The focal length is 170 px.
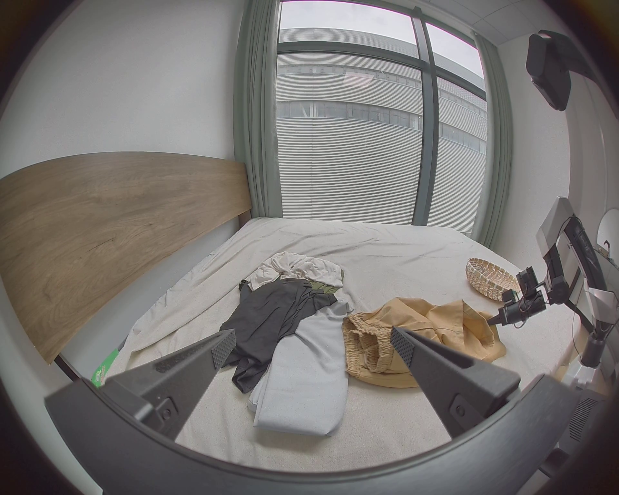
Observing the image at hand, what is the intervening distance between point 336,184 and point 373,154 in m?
0.434

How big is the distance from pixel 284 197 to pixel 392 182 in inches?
39.43

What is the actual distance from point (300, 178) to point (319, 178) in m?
0.160

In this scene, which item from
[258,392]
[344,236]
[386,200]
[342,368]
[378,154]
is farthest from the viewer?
[386,200]

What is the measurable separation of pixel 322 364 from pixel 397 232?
3.703 feet

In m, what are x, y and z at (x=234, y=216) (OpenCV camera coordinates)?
(-0.511, -0.218, 1.076)

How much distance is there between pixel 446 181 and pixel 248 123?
183.1cm

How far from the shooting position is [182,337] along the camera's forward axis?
32.8 centimetres

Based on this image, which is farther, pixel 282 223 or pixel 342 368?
pixel 282 223

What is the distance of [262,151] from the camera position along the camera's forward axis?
116.0 centimetres

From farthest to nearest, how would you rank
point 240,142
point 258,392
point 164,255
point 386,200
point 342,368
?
point 386,200, point 240,142, point 164,255, point 342,368, point 258,392

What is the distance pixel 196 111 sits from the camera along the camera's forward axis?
25.13 inches

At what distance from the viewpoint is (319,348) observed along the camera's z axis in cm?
33.8

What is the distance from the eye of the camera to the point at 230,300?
18.86 inches

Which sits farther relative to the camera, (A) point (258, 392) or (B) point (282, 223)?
(B) point (282, 223)

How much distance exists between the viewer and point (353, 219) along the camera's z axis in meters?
1.510

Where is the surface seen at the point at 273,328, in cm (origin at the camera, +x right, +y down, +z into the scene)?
(-8.4, 18.7, 36.1)

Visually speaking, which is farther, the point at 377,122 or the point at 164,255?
the point at 377,122

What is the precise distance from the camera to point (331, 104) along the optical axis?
1150 millimetres

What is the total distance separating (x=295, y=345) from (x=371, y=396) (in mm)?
189

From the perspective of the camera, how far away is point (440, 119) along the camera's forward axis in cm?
105.0

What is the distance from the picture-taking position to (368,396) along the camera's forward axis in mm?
243

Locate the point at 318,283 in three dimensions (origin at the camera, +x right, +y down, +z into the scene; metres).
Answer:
(0.029, 0.122, 0.563)
